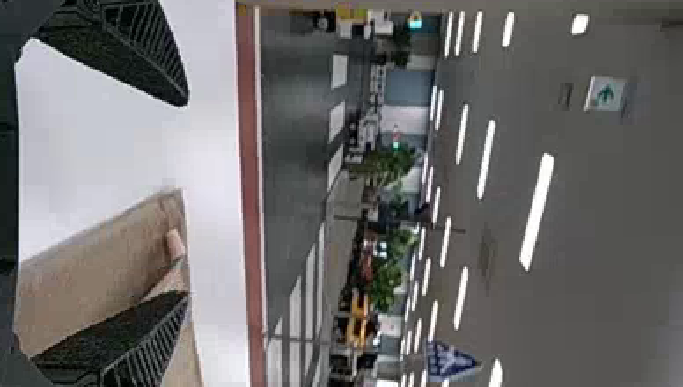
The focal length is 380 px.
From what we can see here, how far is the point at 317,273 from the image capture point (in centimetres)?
640.3

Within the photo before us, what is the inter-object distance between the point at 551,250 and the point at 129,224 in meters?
4.077

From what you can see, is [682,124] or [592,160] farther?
[592,160]

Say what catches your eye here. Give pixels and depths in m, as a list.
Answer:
- white panel (606, 94): 2.694 m

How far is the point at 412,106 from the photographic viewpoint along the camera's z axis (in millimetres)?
11114

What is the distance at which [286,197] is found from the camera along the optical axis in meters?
4.166

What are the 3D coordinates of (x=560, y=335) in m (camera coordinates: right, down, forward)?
(1.952, 1.264, 3.373)

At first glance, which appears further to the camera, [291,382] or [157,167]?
[291,382]

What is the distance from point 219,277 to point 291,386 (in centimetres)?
528.2

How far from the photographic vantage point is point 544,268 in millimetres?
3846

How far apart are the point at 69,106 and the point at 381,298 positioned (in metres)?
10.629

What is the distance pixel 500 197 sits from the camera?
17.986 feet

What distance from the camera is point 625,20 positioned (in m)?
2.383

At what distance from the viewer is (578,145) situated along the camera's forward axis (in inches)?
133.32

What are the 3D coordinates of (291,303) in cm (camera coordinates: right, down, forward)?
(-63.7, 139.7, 481.6)

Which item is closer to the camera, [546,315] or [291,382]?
[546,315]

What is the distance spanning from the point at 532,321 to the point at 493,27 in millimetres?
5050

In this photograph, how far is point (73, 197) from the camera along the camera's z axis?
0.933ft
